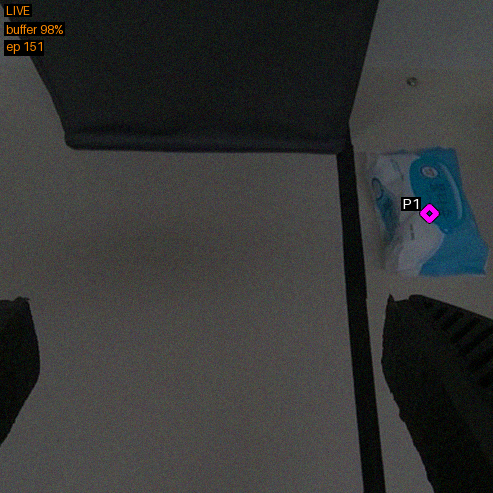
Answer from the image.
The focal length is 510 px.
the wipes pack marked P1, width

0.083 metres.

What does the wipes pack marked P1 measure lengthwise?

0.120 metres.

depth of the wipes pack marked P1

0.443 metres.

